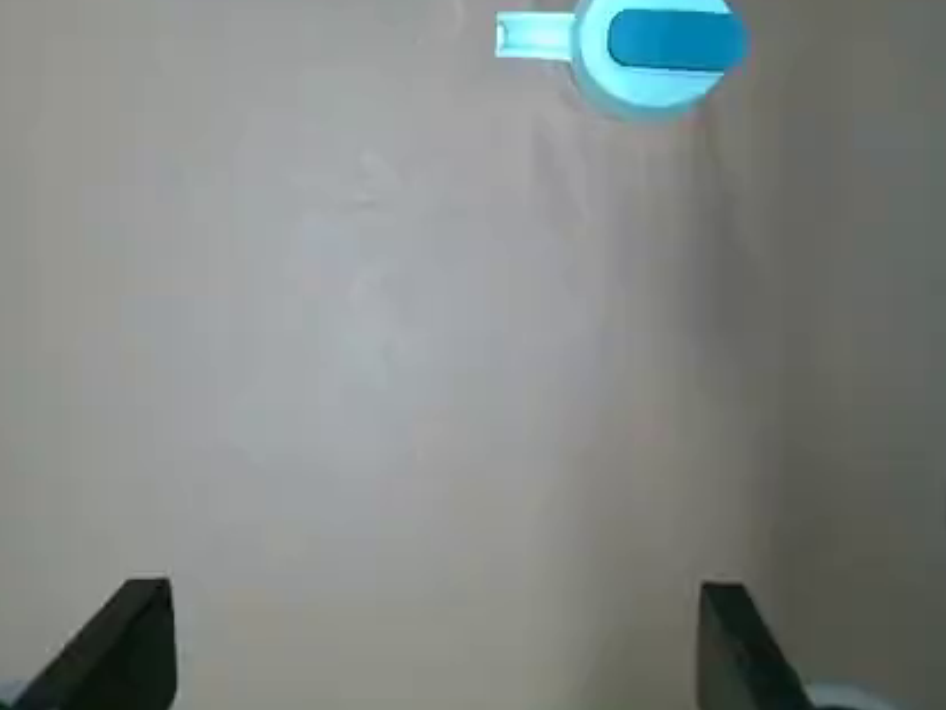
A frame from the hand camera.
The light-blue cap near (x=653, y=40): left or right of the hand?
right
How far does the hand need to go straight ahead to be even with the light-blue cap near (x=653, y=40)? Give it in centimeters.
20.4
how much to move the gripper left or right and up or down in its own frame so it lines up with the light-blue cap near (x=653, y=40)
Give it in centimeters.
right by 6.8, up by 12.9
